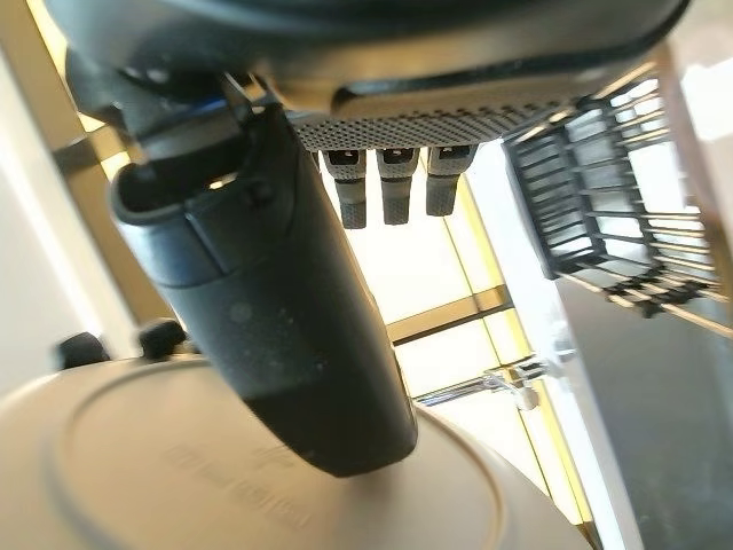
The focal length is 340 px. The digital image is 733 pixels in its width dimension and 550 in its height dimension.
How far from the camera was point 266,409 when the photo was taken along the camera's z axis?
0.245ft

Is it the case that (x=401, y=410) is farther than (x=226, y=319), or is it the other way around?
(x=401, y=410)

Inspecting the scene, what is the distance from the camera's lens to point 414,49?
0.05m

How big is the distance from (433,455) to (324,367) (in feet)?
0.24

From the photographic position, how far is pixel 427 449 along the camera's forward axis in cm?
12.2

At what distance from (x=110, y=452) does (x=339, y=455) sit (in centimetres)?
6.2

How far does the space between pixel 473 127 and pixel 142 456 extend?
12.0 cm

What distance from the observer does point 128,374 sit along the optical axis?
123 mm

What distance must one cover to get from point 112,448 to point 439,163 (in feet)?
0.48

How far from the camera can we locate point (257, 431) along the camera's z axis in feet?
0.37

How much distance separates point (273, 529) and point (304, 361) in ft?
0.16

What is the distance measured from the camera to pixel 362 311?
0.238ft

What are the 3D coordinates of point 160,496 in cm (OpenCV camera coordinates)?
(-5.1, 5.2, 8.6)

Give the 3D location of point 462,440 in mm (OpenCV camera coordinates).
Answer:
(35, 56, 126)

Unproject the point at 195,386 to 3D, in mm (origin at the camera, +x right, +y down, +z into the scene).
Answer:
(-62, 36, 127)

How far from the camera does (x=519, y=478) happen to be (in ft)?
0.39

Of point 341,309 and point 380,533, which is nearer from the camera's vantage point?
point 341,309

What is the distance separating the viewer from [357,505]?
98mm

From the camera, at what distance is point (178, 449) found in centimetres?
10.0

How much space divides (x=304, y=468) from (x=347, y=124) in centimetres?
9.6
